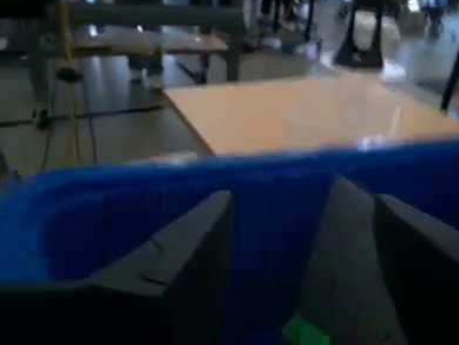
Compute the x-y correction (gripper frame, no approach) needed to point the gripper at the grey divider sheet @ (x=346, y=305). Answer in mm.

Shift 59 mm to the right and 194 mm down.

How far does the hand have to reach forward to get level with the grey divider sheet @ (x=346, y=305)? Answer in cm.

Around 16.6 cm to go.

